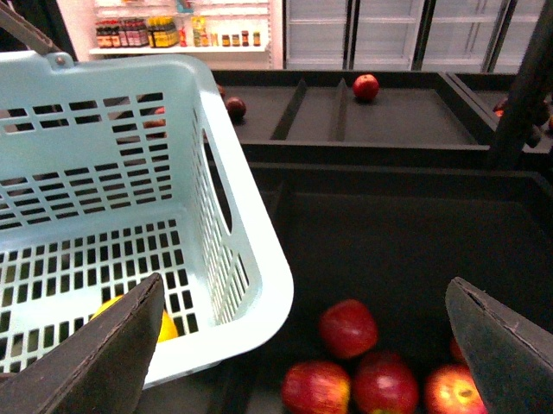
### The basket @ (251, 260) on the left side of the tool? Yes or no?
Yes.

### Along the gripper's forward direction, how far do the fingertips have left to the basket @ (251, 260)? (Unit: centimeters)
Around 9.4 cm.

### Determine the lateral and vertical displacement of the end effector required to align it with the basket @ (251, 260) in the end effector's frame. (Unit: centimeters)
Left 2.4 cm / down 6.4 cm.

